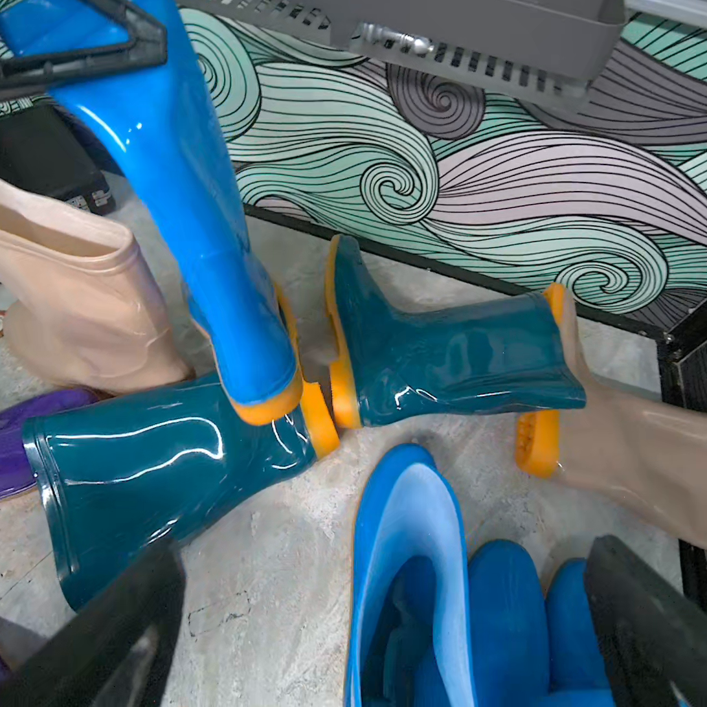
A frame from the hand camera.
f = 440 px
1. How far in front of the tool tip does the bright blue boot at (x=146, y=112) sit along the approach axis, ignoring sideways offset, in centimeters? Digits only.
14.1
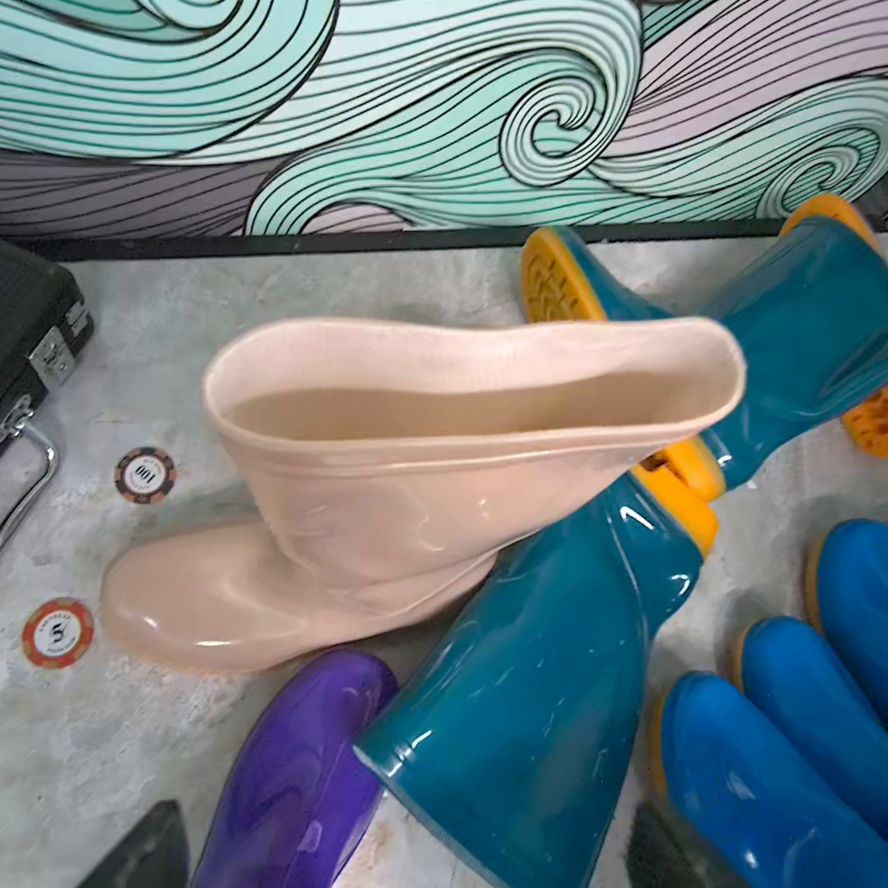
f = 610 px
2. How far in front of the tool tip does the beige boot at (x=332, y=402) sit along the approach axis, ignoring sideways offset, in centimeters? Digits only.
12.1
